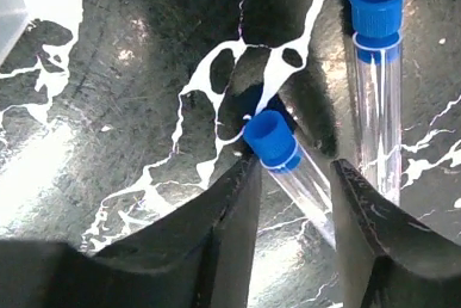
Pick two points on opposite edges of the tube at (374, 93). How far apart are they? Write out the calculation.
Real span ≈ 1.4 cm
Edge pixels: (356, 93), (400, 93)
Apparent span = 400 - 356 = 44 px
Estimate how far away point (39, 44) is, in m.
0.115
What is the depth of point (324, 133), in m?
0.147
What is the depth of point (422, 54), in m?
0.135
